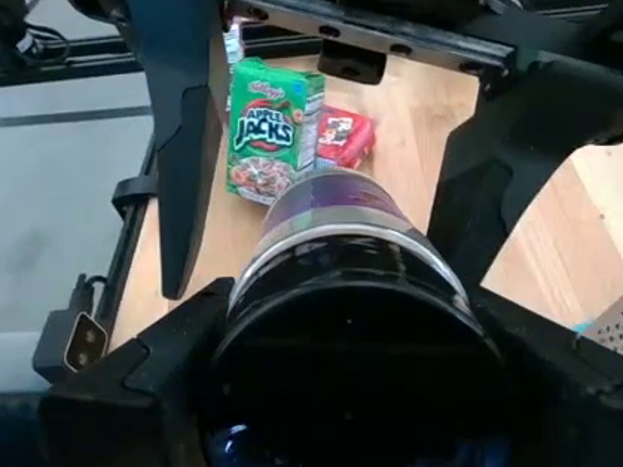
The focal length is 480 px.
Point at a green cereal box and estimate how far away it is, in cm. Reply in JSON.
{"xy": [275, 92], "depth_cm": 40.4}
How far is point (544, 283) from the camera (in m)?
0.379
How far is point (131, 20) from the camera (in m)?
0.115
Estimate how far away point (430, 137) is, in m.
0.507
